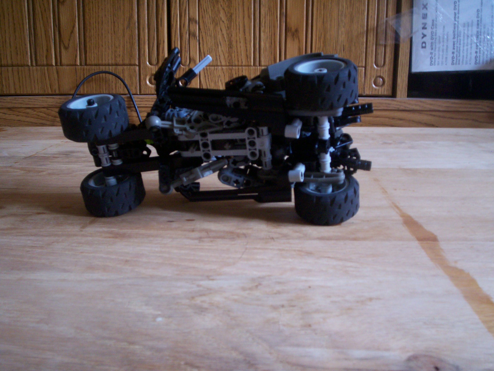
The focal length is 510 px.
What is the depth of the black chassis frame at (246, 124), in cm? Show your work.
Edge pixels: (92, 151), (369, 161)
True size ≈ 19.1 cm
Size in the image = sqrt((369 - 92)^2 + (161 - 151)^2) = 277 px
Depth = focal length * true size / size in the image = 510 * 19.1 / 277 = 35.2 cm
